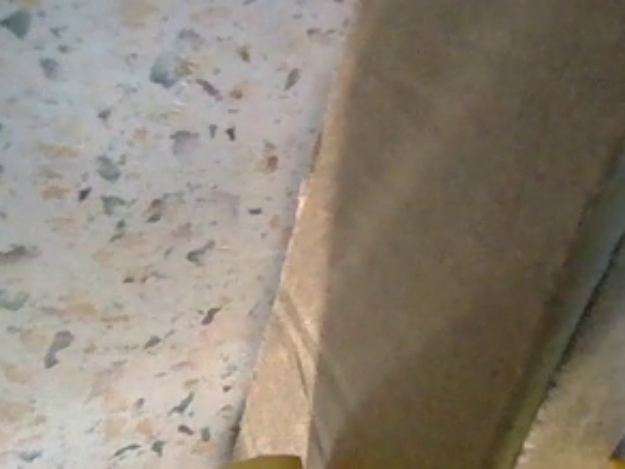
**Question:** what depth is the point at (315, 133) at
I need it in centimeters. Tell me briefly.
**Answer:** Seen from the camera, the point at (315, 133) lies at a depth of 9.5 cm.

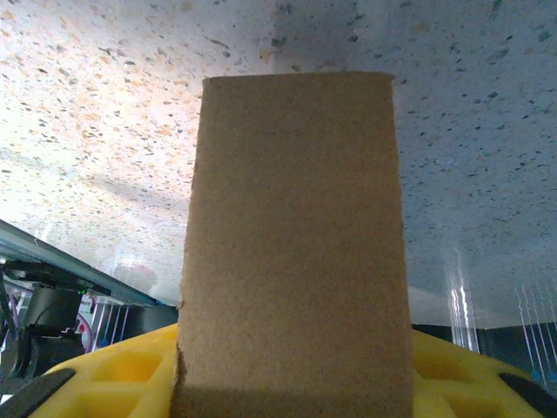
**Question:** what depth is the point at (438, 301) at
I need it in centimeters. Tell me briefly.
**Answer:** Seen from the camera, the point at (438, 301) lies at a depth of 46.4 cm.

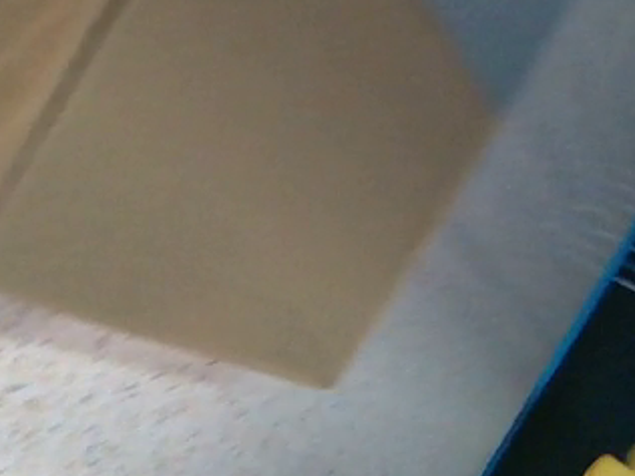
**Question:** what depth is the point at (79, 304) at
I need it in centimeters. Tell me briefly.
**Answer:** Seen from the camera, the point at (79, 304) lies at a depth of 20.4 cm.

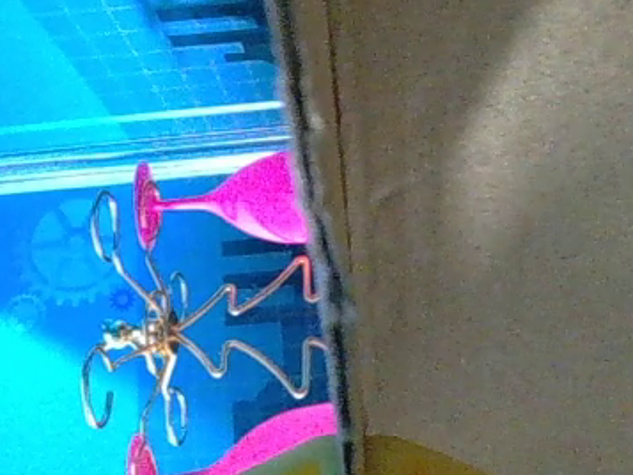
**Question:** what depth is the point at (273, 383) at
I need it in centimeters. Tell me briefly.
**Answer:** Seen from the camera, the point at (273, 383) lies at a depth of 82.6 cm.

